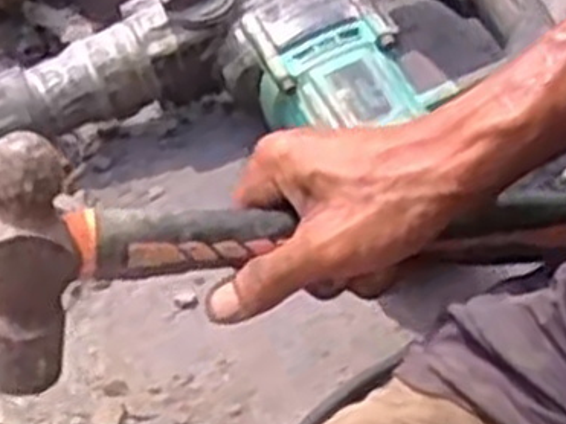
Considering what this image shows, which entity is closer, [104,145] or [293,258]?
[293,258]

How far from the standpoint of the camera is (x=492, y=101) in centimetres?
50.4

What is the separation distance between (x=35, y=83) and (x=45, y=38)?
0.21m

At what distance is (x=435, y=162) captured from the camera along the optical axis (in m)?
0.50

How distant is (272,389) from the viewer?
65.1 centimetres

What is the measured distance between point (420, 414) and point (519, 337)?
51 millimetres

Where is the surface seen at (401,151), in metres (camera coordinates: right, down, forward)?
(0.051, -0.026, 0.510)

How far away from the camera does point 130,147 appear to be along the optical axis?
0.77 m

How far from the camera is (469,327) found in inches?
19.63

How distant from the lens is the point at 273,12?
723 mm

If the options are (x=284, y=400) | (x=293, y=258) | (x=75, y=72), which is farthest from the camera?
(x=75, y=72)

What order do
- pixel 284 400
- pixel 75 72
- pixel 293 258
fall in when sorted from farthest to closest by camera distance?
1. pixel 75 72
2. pixel 284 400
3. pixel 293 258

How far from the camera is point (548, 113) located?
49.9cm

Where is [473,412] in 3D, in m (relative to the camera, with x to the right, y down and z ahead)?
(0.076, 0.080, 0.471)

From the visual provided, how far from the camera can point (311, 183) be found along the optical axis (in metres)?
0.52

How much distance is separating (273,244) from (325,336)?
15.3 cm

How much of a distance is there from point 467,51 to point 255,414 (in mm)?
338

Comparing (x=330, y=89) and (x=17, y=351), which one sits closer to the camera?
(x=17, y=351)

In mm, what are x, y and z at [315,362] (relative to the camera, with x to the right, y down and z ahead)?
(18, 84, 662)

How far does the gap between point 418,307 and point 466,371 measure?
195 mm

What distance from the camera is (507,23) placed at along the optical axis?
744 mm

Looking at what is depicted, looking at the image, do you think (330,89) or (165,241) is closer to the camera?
(165,241)

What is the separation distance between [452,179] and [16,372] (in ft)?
0.68
